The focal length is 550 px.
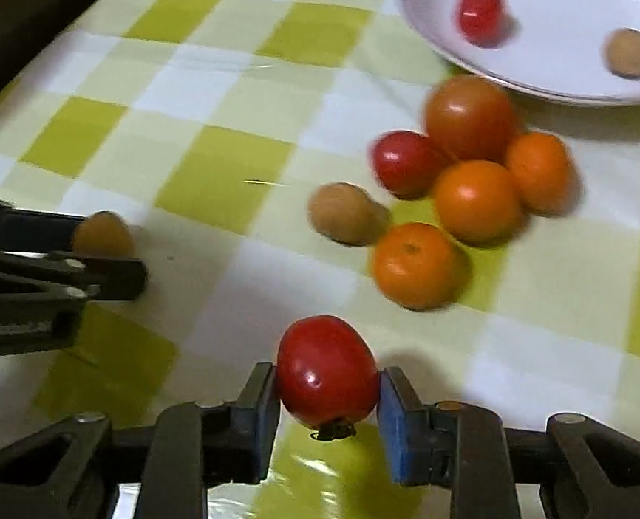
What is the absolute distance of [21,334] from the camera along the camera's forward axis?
0.153 metres

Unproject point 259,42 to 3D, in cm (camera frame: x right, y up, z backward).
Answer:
(-3.7, 13.3, -31.8)

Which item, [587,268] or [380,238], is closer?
[587,268]

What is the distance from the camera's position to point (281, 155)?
0.885 feet

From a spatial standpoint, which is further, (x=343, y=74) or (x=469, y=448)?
(x=343, y=74)

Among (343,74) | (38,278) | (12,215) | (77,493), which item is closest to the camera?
(77,493)

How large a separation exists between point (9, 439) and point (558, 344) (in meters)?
0.241

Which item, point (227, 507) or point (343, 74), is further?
point (343, 74)

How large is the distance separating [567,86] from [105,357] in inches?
10.19

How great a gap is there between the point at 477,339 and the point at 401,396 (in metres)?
0.099

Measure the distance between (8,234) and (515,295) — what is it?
21.6 cm

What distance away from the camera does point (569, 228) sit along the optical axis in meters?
0.221

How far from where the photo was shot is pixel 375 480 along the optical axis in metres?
0.187

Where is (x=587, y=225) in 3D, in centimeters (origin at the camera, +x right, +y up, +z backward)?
(11.7, 1.5, -22.0)

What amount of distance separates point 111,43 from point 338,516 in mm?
331

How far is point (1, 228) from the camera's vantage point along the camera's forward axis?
0.681ft

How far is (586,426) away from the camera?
0.086m

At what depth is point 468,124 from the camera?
218 mm

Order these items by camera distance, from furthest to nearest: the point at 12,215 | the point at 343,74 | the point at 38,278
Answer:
the point at 343,74 → the point at 12,215 → the point at 38,278

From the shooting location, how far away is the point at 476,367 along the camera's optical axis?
201 millimetres

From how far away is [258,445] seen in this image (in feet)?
0.332

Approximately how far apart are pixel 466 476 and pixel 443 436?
25 millimetres

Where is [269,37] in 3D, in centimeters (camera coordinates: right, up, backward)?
(-3.1, 13.7, -31.9)
